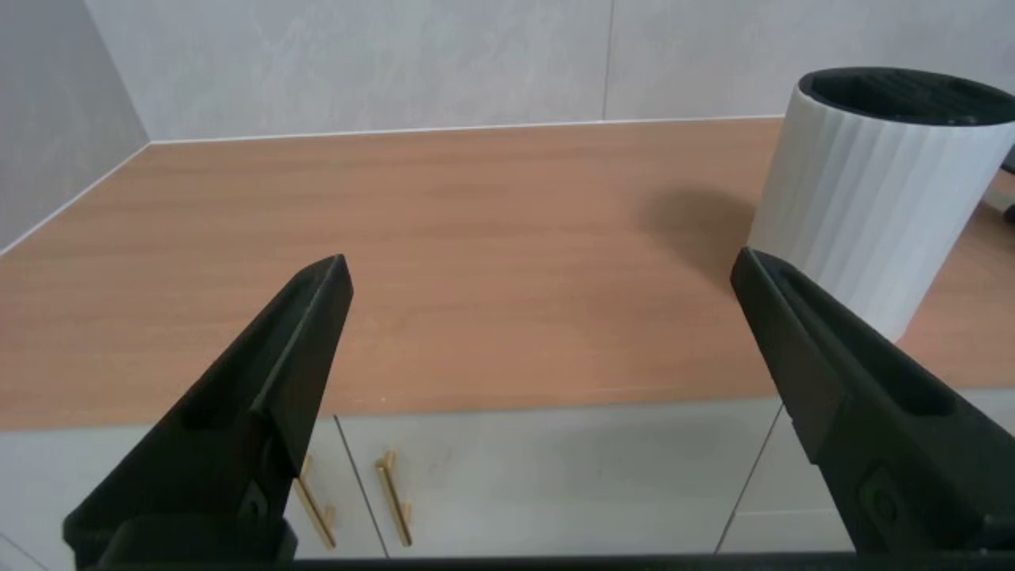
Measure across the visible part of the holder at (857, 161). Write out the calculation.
Physical span ≈ 15.4 cm
Edge pixels: (785, 120), (965, 224)
Apparent span = sqrt((965 - 785)^2 + (224 - 120)^2) = 208 px
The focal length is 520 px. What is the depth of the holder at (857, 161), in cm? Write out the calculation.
Distance = focal length * physical span / apparent span = 520 * 15.4 / 208 = 38.5 cm
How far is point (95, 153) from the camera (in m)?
0.769
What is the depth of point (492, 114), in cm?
88.9
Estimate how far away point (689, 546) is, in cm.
63.2
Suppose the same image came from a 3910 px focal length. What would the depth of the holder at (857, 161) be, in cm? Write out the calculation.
Distance = focal length * physical span / apparent span = 3910 * 15.4 / 208 = 289.5 cm
